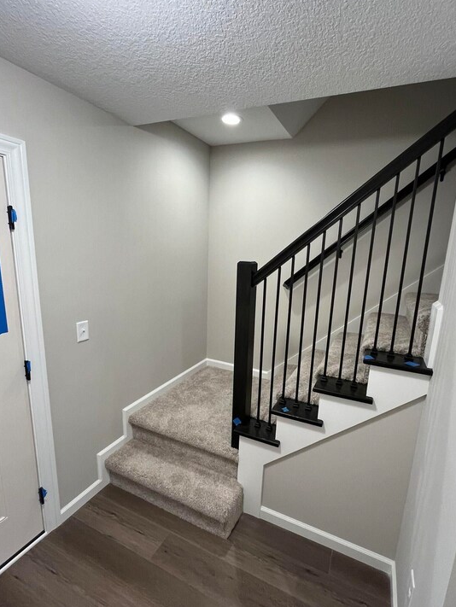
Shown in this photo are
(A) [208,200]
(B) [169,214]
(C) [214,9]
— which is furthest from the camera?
(A) [208,200]

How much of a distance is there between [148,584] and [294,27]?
2.52 m

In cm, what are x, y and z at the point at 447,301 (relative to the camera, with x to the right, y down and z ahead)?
(97, -1, 122)

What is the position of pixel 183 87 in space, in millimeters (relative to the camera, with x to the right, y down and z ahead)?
(-214, -1054, 1433)

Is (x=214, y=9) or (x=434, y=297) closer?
(x=214, y=9)

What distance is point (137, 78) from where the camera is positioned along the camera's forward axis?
1377mm

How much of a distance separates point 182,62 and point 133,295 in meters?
1.42

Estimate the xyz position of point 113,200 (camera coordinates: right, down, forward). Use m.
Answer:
(-0.73, -0.66, 1.91)

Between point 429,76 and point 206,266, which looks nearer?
point 429,76

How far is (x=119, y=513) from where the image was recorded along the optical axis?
189 cm

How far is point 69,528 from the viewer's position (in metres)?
1.79

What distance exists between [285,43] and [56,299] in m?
1.60

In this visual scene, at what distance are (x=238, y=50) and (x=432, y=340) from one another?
1495 millimetres

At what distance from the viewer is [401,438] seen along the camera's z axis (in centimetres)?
143

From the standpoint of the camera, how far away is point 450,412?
3.12ft

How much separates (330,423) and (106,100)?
2.15m

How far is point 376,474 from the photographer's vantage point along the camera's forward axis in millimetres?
1513

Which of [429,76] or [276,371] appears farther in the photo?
[276,371]

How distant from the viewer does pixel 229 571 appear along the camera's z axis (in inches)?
60.8

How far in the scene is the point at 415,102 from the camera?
2.03 meters

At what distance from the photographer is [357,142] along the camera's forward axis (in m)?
2.22

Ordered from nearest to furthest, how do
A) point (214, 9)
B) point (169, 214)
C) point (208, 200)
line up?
point (214, 9), point (169, 214), point (208, 200)

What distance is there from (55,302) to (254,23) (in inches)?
61.2
